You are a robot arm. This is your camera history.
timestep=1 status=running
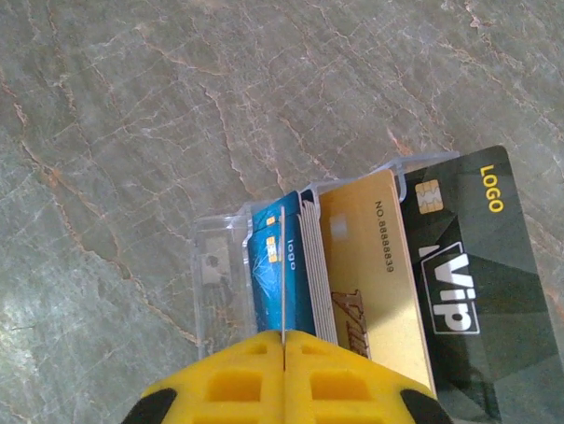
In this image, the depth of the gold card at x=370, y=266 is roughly 13.0 cm.
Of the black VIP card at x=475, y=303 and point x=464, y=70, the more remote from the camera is point x=464, y=70.
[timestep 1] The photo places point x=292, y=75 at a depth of 23.3 cm.
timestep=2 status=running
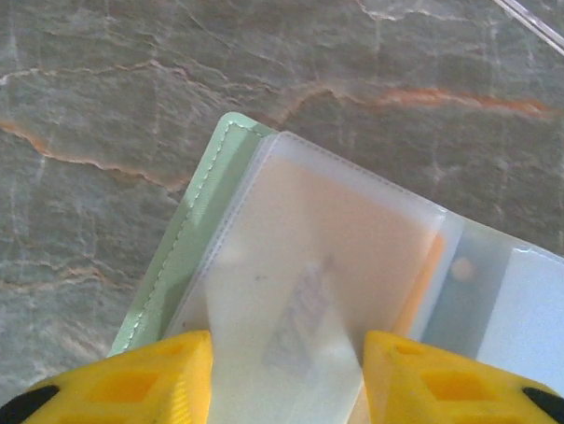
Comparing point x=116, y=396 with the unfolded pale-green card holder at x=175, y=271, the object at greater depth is the unfolded pale-green card holder at x=175, y=271.
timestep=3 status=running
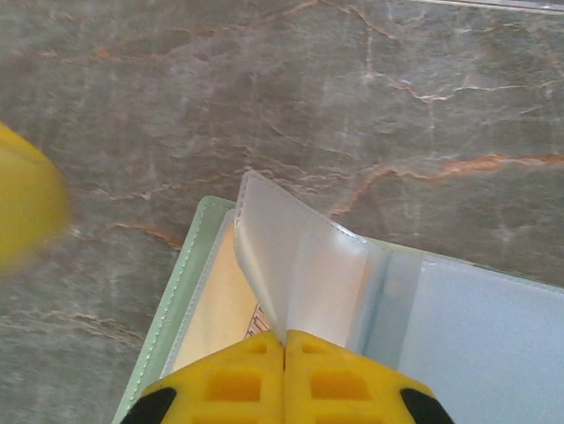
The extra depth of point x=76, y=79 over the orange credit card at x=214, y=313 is 6.6 cm.
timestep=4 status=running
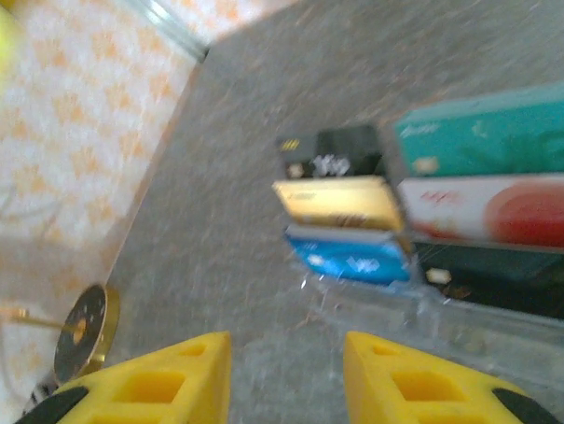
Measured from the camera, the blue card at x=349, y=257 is 24.4 cm away.
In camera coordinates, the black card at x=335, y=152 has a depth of 23.7 cm.
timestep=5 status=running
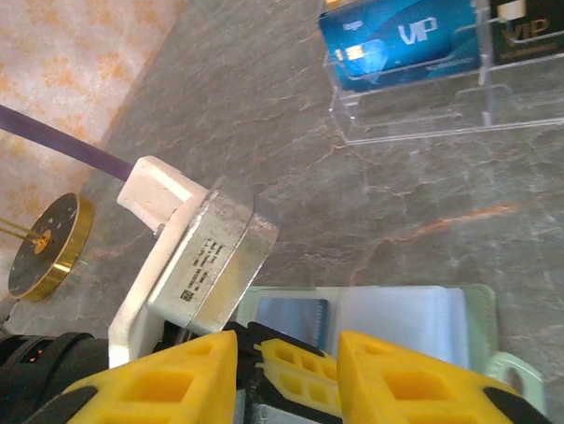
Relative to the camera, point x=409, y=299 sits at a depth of 19.3 cm.
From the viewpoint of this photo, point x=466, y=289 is 18.4 cm away.
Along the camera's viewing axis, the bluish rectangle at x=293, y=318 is 23.2 cm out.
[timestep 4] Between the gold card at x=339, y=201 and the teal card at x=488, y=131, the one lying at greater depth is the gold card.
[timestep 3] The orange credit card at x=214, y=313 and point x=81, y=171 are 10.4 cm apart.
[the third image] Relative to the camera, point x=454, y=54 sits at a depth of 13.9 cm.
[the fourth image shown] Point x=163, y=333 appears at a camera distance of 45.3 cm.
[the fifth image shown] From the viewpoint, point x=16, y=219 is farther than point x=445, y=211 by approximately 36.9 cm.
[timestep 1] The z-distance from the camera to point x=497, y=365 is 11.2 cm.
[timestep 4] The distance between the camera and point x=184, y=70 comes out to 80.4 cm.
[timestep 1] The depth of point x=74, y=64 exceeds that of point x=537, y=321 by 10.9 cm.
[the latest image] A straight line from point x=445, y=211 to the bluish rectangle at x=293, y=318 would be 11.4 cm long.
